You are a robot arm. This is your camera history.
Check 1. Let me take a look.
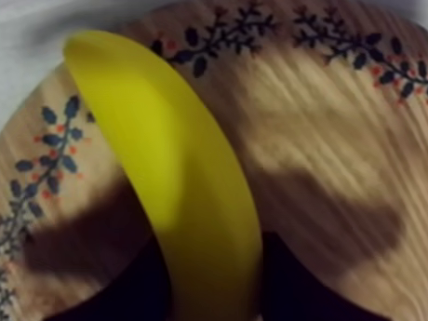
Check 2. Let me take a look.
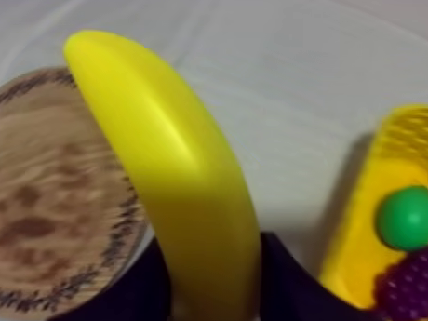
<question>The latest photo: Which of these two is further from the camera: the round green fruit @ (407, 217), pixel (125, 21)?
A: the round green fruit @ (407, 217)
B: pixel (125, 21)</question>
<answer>B</answer>
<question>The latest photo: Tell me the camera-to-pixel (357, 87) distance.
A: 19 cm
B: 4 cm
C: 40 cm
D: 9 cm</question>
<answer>C</answer>
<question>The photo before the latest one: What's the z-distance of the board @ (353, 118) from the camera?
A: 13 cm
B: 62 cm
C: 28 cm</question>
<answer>A</answer>
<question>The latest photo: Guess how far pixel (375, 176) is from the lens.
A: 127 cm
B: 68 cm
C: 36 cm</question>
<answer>C</answer>
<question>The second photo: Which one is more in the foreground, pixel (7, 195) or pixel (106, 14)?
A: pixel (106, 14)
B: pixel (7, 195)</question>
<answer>B</answer>
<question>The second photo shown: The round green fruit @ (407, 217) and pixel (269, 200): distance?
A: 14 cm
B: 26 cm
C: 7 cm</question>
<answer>A</answer>
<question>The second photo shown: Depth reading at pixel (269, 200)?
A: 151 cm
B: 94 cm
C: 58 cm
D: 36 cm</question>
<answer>D</answer>
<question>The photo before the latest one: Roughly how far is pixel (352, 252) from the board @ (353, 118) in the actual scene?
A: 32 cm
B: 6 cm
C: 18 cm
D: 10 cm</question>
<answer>B</answer>
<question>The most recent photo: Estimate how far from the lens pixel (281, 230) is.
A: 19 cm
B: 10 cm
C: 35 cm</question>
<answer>C</answer>
